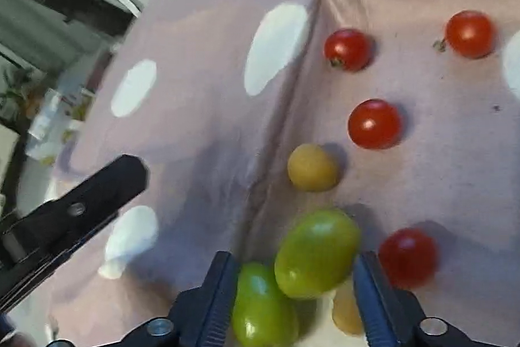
**Question:** Quick check: is the red tomato @ x=375, y=124 narrow enough for fingers that open to 70 millimetres?
(A) No
(B) Yes
**Answer:** B

**Question:** Move the red tomato @ x=375, y=124, not the camera: which way, horizontally, gets it centred in the image?
(A) right
(B) left
**Answer:** B

